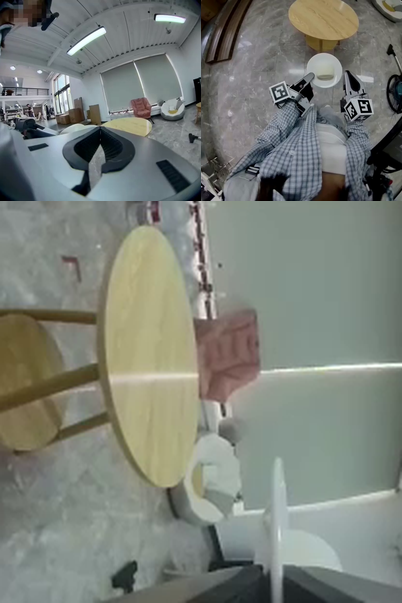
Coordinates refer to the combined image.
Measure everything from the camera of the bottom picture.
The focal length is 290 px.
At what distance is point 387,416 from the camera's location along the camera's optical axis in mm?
2646

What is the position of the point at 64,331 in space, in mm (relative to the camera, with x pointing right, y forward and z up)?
(-638, 1351, 327)

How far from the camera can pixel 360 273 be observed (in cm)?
217.3

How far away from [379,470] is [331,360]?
151.7 cm

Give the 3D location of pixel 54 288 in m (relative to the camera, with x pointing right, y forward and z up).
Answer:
(-0.673, 1.288, 0.510)

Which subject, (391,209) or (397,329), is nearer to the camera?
(391,209)

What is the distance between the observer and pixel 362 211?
1.970m

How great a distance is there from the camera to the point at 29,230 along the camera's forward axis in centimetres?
110.0

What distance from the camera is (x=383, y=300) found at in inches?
87.43

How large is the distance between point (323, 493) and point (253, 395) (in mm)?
1531

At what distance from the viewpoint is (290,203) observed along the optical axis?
81.23 inches

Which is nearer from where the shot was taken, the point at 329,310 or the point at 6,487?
the point at 6,487

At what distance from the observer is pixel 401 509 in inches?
115.72

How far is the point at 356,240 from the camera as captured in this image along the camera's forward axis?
81.65 inches

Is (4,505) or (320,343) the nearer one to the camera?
(4,505)

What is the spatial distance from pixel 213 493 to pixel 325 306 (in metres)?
2.013

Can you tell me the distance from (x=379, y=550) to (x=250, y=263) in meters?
3.904
